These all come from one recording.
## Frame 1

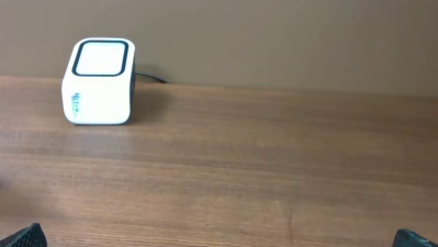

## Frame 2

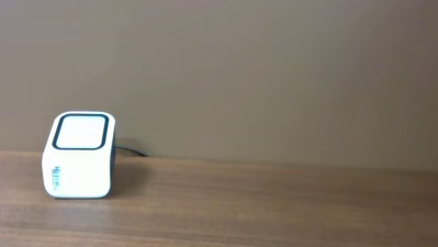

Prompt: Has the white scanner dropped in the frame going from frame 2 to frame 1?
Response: no

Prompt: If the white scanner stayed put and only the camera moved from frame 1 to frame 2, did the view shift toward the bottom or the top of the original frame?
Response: the top

